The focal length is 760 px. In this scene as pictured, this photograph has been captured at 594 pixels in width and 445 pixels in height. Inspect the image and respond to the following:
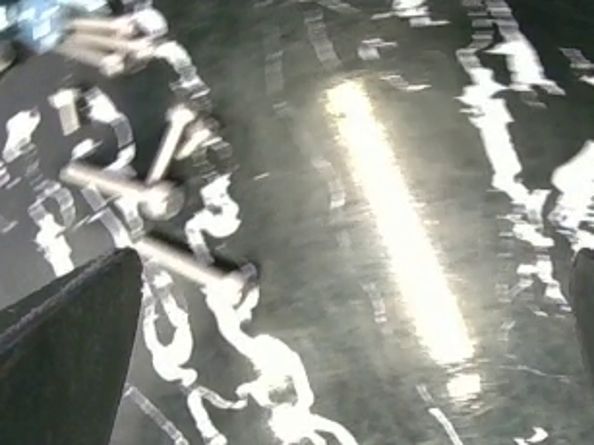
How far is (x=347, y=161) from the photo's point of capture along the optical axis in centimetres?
25.4

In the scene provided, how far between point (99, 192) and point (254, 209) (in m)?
0.068

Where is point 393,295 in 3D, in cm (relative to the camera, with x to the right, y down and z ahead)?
(3.4, 2.5, 26.5)

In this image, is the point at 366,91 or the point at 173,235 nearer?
the point at 366,91

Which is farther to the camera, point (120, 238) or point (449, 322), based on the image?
point (120, 238)

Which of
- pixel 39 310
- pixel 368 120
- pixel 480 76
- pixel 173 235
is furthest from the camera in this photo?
pixel 173 235

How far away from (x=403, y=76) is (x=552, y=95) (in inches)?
1.82

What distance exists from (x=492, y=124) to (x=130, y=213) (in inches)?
5.75

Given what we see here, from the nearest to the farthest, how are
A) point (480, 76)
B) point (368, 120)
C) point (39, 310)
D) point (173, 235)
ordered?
point (39, 310) < point (480, 76) < point (368, 120) < point (173, 235)

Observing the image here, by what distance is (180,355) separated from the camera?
0.317 m

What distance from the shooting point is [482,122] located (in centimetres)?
22.9

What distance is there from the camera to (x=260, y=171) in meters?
0.269

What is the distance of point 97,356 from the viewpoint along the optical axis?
131 millimetres

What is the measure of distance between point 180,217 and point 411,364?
10.1 cm

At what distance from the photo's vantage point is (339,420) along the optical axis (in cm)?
29.6

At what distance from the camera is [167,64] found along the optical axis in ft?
0.880

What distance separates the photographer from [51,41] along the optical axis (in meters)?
0.274

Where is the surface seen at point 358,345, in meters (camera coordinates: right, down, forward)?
(0.023, 0.044, 0.279)

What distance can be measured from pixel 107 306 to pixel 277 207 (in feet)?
0.460

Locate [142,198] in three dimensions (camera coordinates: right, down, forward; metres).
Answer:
(-0.056, -0.009, 0.283)

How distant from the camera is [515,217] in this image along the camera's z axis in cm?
23.7

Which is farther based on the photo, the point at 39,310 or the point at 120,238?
the point at 120,238

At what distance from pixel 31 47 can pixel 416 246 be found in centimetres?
16.3
